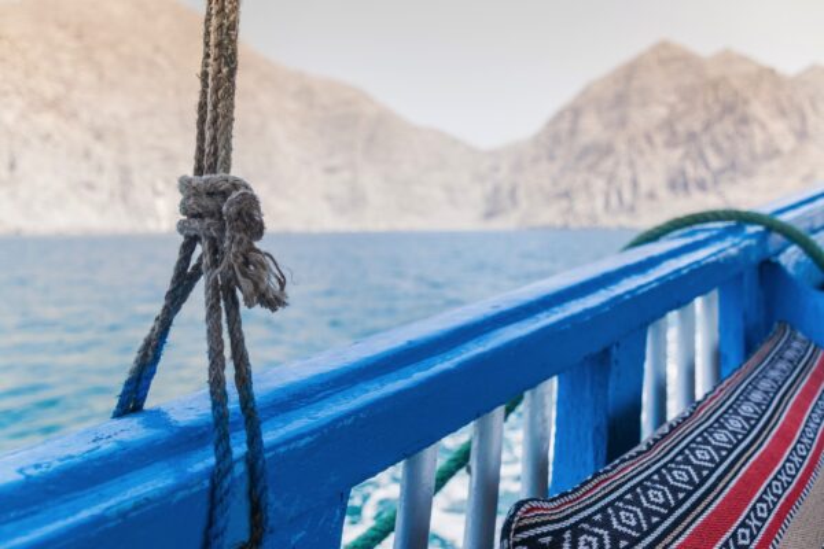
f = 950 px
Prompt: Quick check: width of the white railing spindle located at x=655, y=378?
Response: approximately 0.04 m

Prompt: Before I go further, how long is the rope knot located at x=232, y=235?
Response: approximately 0.14 m

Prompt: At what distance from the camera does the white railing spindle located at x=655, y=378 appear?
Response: approximately 1.67 m

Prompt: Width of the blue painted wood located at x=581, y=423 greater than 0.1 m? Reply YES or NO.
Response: NO

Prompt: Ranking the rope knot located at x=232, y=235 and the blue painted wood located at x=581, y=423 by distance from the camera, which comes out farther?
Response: the blue painted wood

